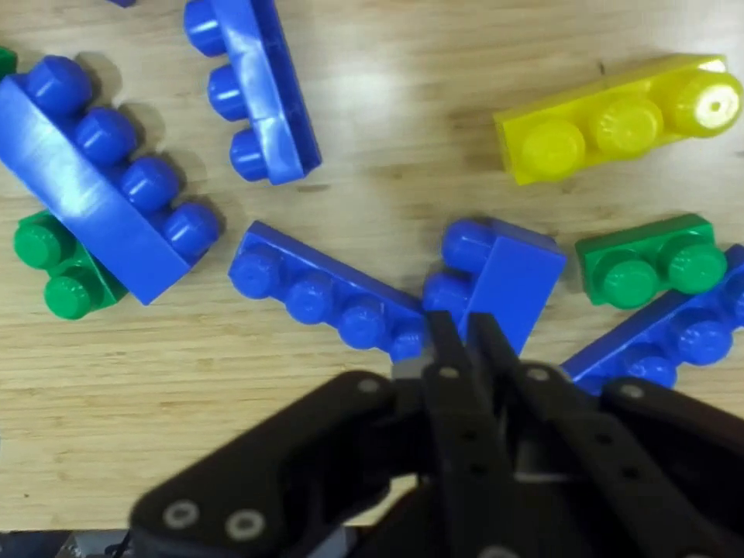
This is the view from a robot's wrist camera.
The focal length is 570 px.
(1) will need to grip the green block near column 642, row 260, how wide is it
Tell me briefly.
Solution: The green block near column 642, row 260: about 3.6 cm.
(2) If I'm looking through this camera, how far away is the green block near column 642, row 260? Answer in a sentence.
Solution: It's about 28.4 cm away.
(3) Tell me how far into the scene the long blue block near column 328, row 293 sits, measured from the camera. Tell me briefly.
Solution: Maybe 29.9 cm.
